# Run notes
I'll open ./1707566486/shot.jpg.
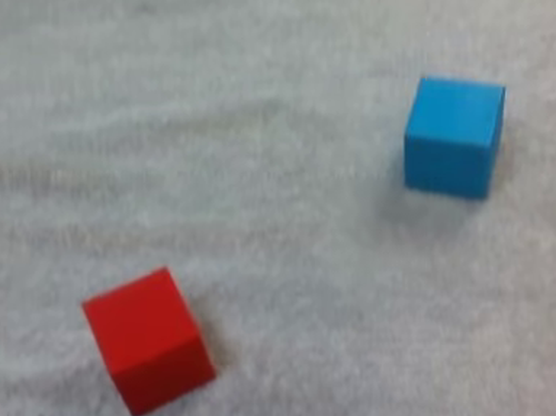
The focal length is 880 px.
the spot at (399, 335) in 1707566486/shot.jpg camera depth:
38.4 cm
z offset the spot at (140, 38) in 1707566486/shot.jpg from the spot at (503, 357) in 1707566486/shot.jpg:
15.1 cm
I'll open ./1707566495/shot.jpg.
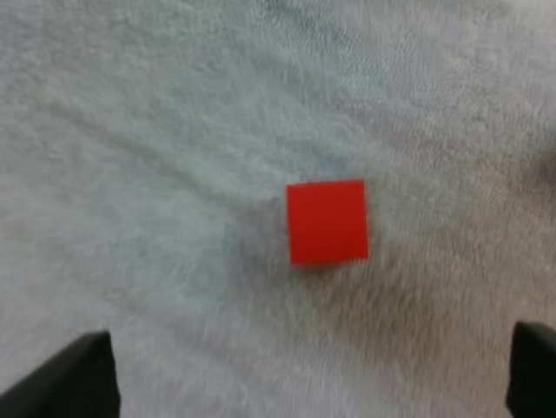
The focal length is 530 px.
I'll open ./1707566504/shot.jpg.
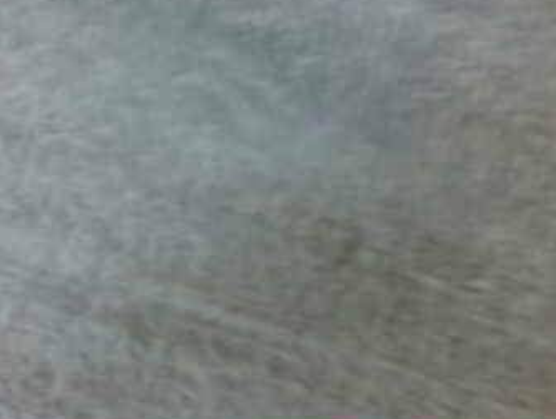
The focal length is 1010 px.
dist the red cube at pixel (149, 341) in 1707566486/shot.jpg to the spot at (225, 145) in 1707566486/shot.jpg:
14.2 cm
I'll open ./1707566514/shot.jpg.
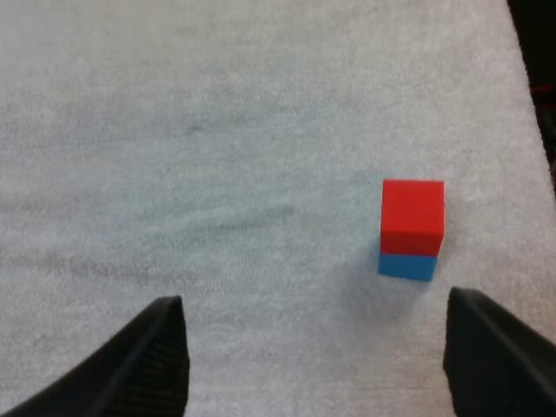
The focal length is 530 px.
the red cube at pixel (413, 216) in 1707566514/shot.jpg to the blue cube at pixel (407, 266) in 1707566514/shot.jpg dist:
5.7 cm
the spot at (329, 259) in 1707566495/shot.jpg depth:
26.7 cm
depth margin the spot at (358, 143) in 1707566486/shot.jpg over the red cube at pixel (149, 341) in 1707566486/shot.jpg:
10.2 cm
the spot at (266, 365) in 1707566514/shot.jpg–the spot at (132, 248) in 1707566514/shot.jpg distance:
14.9 cm
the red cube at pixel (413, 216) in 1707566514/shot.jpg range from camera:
33.9 cm
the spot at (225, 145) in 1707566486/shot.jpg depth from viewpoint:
46.2 cm
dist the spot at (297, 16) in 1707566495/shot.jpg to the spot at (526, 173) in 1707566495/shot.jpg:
15.9 cm
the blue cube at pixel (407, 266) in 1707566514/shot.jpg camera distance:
38.2 cm
